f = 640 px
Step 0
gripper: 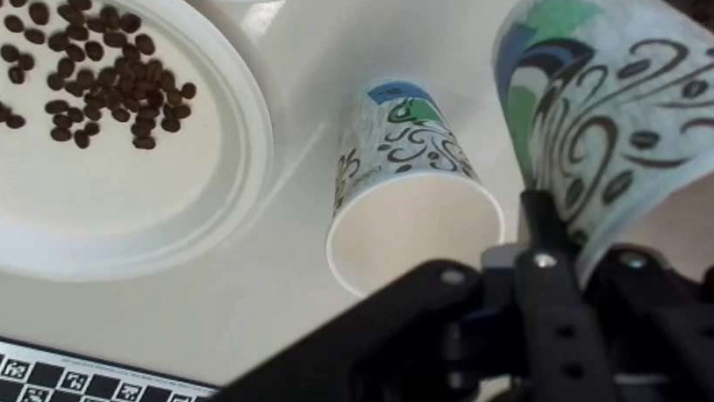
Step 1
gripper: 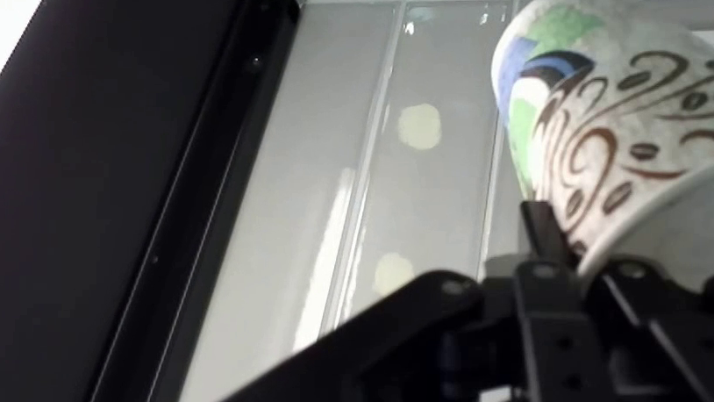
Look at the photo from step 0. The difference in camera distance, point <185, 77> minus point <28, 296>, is -4 inches.
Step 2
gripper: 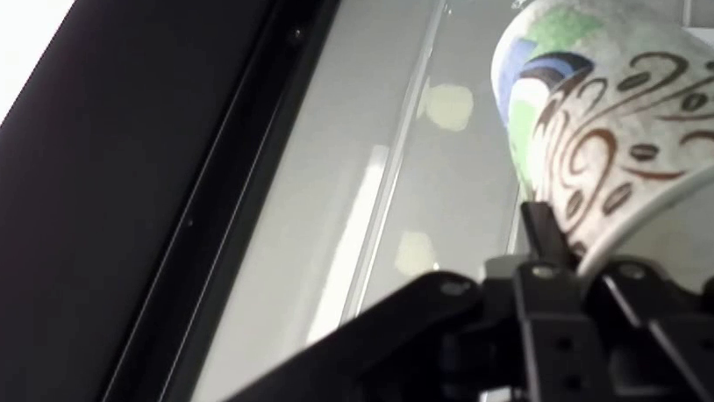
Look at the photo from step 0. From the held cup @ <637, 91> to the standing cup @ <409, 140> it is 7 inches.
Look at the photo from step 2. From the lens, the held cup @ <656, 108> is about 5 inches away.
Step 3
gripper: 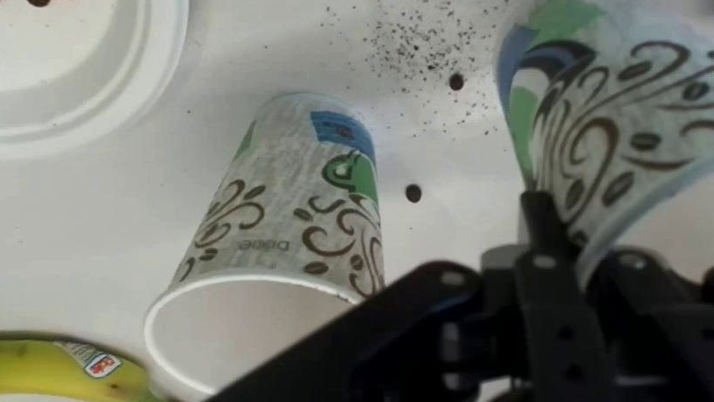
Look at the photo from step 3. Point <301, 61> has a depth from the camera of 11 inches.
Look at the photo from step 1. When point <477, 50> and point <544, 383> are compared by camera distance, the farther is point <477, 50>.
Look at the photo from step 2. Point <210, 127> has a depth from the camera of 21 inches.
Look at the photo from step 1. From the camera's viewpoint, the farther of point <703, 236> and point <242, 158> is point <242, 158>.
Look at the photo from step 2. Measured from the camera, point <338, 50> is 23 inches away.
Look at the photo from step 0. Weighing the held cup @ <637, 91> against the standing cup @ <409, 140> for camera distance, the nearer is the held cup.
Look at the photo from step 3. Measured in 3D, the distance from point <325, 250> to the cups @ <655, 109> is 5 inches.
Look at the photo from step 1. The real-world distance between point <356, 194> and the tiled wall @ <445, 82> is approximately 5 inches.
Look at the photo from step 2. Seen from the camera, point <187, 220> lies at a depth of 20 inches.
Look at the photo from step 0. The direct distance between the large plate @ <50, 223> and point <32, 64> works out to 4 inches.
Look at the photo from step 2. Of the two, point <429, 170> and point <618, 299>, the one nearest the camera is point <618, 299>.
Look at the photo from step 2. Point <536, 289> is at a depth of 5 inches.
